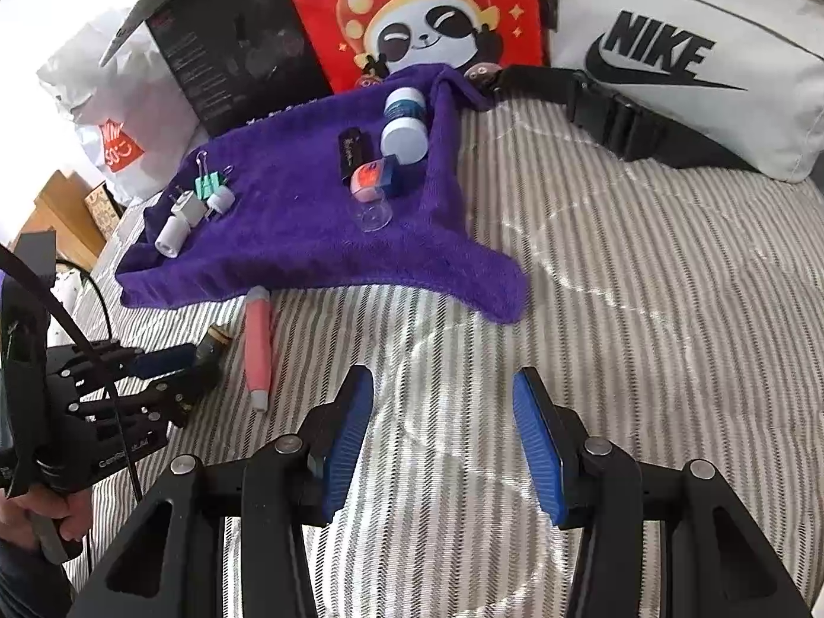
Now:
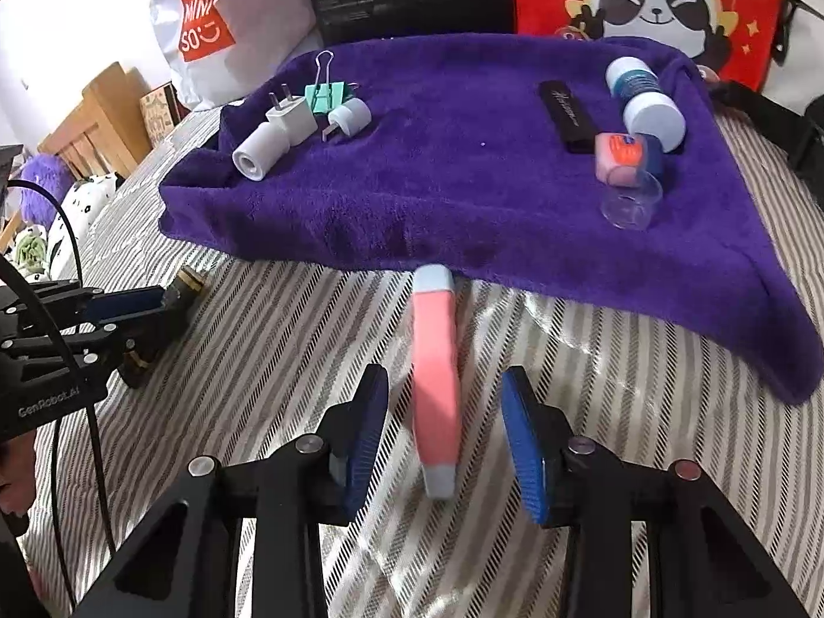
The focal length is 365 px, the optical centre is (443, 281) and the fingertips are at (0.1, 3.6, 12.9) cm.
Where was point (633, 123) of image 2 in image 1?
[383, 149]
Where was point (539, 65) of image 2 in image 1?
[345, 116]
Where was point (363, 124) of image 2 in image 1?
[230, 203]
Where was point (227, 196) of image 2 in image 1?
[157, 272]
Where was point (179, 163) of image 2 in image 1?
[125, 255]
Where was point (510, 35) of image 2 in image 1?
[321, 100]
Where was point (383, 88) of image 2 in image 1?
[247, 167]
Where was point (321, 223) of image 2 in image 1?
[199, 278]
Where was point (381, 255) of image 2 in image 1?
[237, 287]
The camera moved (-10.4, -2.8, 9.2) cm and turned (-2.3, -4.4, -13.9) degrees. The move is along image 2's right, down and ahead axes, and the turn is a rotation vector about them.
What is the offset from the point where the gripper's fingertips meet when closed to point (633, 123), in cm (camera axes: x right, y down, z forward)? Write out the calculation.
Same point in image 1: (383, 149)
Lens distortion: too large to triangulate
Depth ≈ 16.9 cm
Right of the camera ≈ 10.6 cm
Down from the camera ≈ -8.8 cm
From the fingertips = (right, down, depth) − fingertips = (10.6, -8.8, 16.9) − (0.1, 3.6, 12.9) = (10.5, -12.4, 4.0) cm
Would closing now pinch that exact spot? no
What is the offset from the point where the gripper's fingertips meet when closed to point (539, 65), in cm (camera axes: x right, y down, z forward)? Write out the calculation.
Same point in image 1: (345, 116)
Lens distortion: too large to triangulate
Depth ≈ 23.7 cm
Right of the camera ≈ 7.4 cm
Down from the camera ≈ -16.6 cm
From the fingertips = (right, down, depth) − fingertips = (7.4, -16.6, 23.7) − (0.1, 3.6, 12.9) = (7.3, -20.2, 10.8) cm
Would closing now pinch that exact spot? no
